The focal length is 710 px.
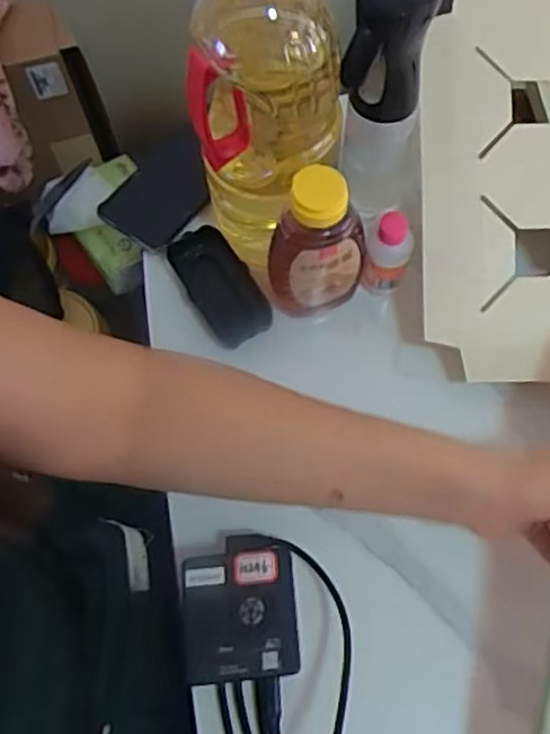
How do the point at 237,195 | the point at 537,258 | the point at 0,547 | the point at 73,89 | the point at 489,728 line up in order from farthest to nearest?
the point at 73,89 > the point at 537,258 > the point at 237,195 > the point at 489,728 > the point at 0,547

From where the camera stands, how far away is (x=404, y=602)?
526 millimetres

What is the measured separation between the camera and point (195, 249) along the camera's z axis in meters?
0.631

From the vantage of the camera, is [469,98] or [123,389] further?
[469,98]

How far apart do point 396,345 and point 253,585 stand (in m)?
0.228

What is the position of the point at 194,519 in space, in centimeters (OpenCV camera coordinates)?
(-6.0, 11.2, 54.5)

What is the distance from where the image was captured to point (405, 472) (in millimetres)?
443

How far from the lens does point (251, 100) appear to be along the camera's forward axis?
504 mm

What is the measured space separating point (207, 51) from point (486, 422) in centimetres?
35.5

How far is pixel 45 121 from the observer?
742 mm

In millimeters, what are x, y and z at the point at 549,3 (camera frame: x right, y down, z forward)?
(220, -291, 532)

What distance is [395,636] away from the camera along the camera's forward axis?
520mm

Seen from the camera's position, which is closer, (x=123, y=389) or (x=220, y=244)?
(x=123, y=389)

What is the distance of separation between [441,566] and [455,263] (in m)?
0.228

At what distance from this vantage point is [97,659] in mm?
487

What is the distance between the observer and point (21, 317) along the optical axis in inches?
15.64

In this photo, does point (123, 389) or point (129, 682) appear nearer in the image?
point (123, 389)

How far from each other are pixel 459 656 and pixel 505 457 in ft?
0.514

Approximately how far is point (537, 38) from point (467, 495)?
0.362 metres

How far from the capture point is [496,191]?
53.6 cm

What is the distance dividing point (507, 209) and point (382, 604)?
0.312 meters

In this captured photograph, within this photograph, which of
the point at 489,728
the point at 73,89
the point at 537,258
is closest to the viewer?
the point at 489,728

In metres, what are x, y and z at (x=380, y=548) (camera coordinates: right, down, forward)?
(0.079, 0.134, 0.538)
